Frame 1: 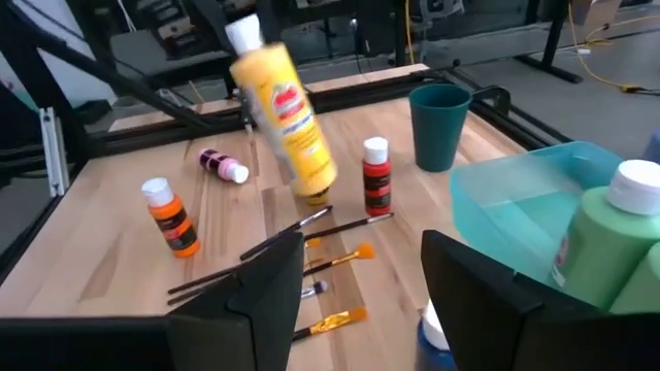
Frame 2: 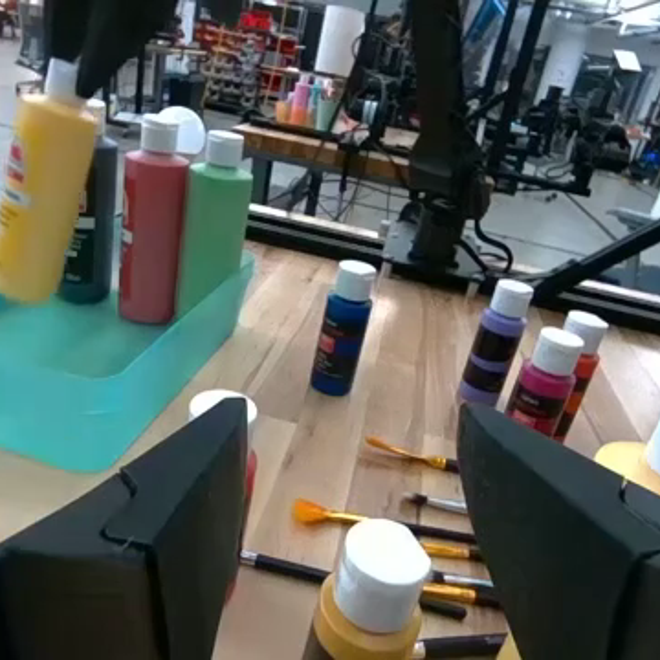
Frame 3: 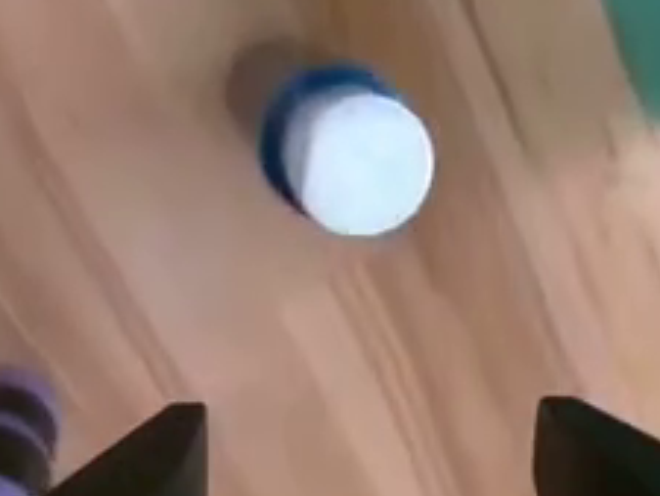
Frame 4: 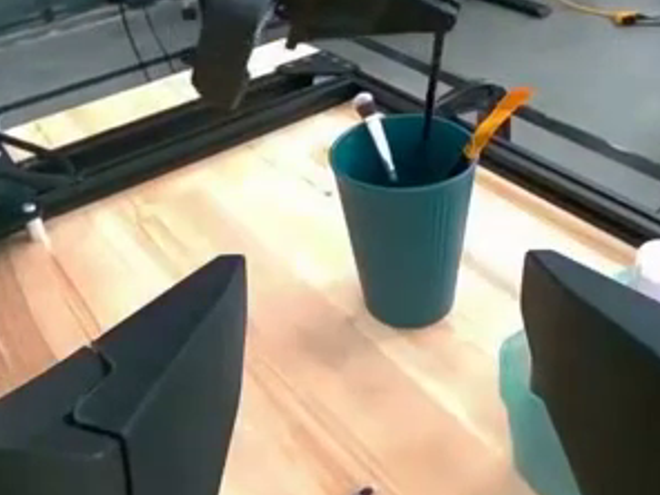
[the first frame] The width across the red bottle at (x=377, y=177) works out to 0.031 meters.
